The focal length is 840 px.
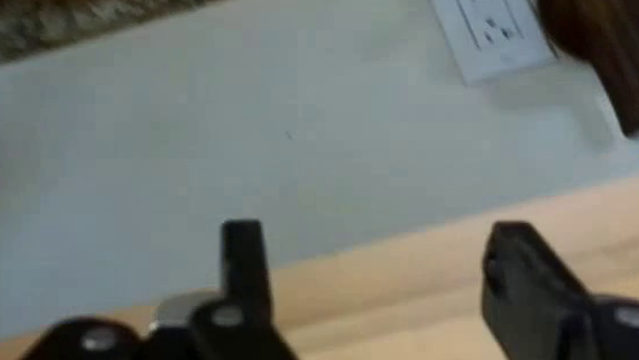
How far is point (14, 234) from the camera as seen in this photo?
653 mm

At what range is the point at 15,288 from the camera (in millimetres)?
632

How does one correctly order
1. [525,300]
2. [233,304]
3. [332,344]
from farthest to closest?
[332,344], [525,300], [233,304]

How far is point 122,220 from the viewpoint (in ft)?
2.125

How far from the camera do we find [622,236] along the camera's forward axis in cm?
26.0

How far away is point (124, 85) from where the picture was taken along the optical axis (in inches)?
27.70

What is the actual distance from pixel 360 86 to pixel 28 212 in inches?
11.20

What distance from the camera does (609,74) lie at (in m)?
0.614

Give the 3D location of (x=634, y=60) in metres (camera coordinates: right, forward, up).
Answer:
(0.209, 0.595, 0.080)

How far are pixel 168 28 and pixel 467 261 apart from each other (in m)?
0.517

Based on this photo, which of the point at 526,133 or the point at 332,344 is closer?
the point at 332,344

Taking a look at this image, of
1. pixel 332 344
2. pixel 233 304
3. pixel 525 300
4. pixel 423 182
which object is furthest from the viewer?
pixel 423 182

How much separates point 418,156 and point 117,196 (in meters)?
0.236

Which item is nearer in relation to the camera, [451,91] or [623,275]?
[623,275]

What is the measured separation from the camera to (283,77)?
0.688 meters

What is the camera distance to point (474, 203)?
624mm

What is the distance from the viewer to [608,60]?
24.03 inches

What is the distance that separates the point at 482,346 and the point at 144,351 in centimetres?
14.2

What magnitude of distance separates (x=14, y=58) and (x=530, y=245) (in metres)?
0.655

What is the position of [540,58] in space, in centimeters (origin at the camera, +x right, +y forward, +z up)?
(16.6, 66.5, 9.2)

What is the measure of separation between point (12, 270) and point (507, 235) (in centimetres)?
55.0

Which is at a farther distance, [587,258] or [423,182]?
[423,182]

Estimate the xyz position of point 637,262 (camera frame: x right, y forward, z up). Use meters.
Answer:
(0.091, 0.254, -0.024)
